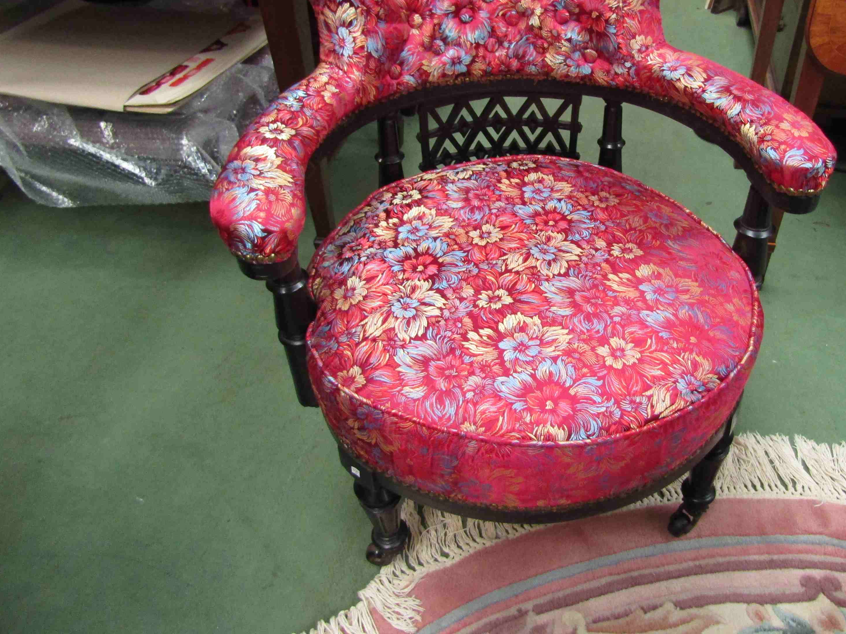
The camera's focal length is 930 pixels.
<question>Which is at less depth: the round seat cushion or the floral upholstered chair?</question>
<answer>The round seat cushion.</answer>
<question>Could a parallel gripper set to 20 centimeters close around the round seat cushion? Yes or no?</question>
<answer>No.</answer>
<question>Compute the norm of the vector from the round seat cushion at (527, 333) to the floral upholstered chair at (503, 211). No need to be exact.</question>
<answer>23 centimeters.</answer>
